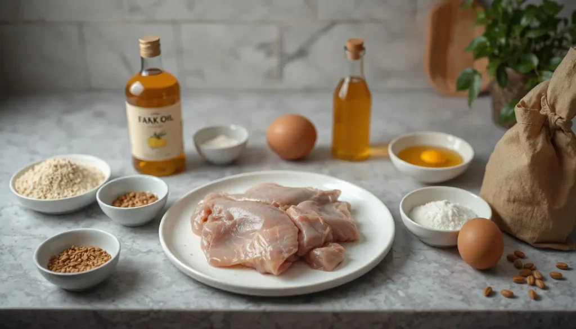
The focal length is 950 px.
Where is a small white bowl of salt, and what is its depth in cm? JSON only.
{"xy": [441, 213], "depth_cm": 112.9}
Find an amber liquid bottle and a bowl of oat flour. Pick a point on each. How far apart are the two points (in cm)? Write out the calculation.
Amber liquid bottle: pixel (154, 115), depth ≈ 123.3 cm
Bowl of oat flour: pixel (61, 183), depth ≈ 119.6 cm
Difference across the image ≈ 14.3 cm
Depth difference = 123.3 - 119.6 = 3.7 cm
Total distance = √(difference across the image² + depth difference²) = √(14.3² + 3.7²) = 14.8 cm
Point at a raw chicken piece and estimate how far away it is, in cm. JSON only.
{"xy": [286, 195], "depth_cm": 116.0}
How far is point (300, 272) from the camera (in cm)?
106.4
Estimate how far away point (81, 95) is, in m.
1.57
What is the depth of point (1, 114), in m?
1.48
